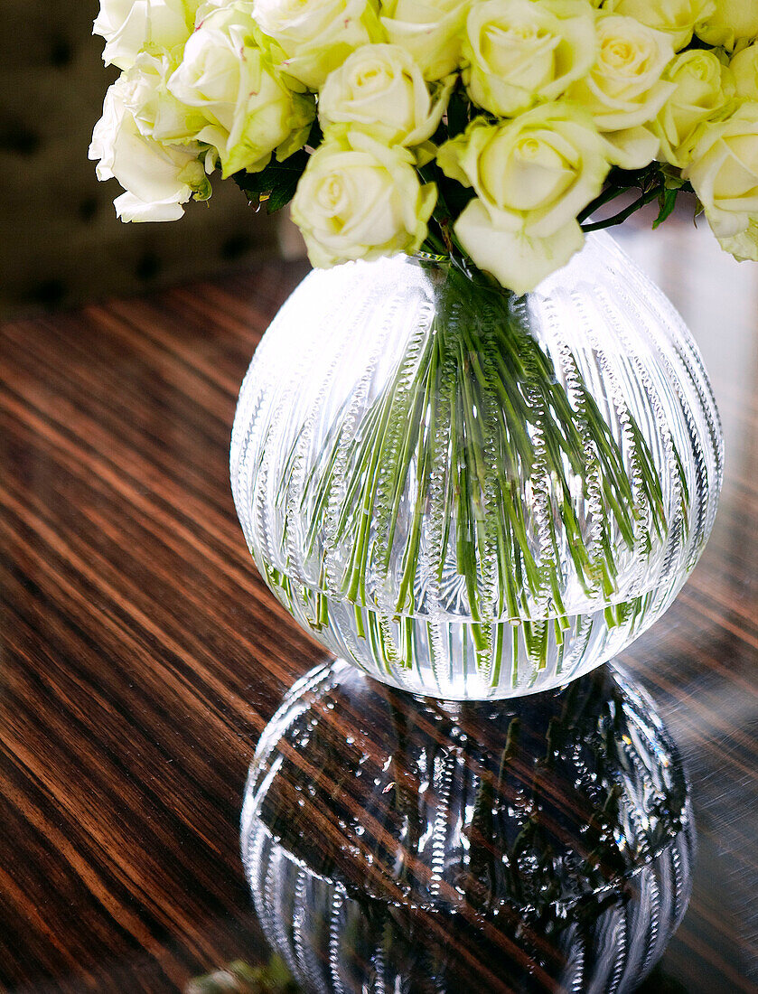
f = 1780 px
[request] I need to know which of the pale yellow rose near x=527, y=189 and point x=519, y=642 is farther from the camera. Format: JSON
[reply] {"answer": "point x=519, y=642"}
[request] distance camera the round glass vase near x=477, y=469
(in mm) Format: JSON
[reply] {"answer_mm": 778}
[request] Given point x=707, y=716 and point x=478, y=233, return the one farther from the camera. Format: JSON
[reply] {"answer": "point x=707, y=716"}
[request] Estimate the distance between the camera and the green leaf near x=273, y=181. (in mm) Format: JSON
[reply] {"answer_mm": 735}
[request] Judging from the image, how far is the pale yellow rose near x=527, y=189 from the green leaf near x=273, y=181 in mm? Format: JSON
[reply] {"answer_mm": 125}
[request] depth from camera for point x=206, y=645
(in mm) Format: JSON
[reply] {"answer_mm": 930}
